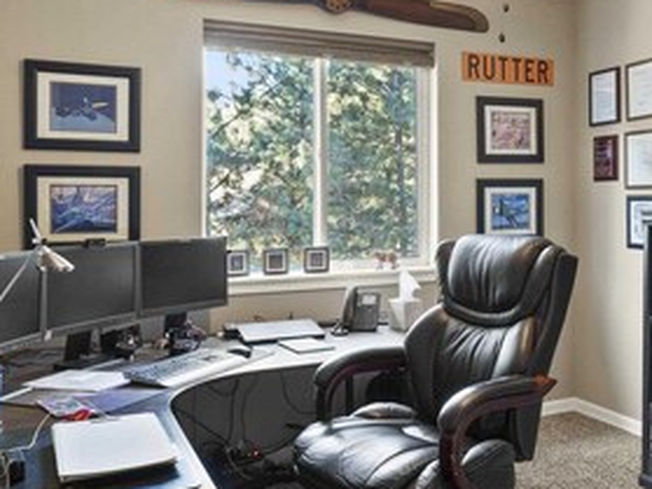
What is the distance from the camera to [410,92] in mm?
3974

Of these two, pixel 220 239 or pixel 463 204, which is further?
pixel 463 204

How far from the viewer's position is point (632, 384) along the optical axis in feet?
12.5

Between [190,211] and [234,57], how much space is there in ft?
2.52

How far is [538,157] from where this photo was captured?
13.6 ft

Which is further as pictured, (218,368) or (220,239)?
(220,239)

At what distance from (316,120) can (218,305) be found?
3.53 ft

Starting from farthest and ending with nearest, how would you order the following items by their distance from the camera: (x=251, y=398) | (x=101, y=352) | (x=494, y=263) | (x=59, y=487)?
1. (x=251, y=398)
2. (x=101, y=352)
3. (x=494, y=263)
4. (x=59, y=487)

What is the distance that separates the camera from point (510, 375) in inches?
91.2

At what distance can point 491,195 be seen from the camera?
4.06 metres

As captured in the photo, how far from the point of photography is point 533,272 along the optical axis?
7.80 ft

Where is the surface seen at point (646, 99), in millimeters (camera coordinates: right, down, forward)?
(1665, -756, 3636)

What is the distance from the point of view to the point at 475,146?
13.2 ft

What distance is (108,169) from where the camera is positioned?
3.41 metres

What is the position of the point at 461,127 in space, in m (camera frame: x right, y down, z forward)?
(0.75, -0.64, 3.99)

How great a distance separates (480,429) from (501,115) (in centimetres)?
225

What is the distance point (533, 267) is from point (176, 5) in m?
2.07

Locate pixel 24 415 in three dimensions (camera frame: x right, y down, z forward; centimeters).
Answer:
(-79, 46, 225)

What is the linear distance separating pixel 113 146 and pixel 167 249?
21.7 inches

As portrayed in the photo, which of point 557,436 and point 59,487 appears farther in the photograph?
point 557,436

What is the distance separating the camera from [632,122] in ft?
12.3

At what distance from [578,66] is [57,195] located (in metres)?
2.81

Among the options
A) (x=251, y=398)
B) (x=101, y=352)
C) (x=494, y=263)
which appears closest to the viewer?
(x=494, y=263)
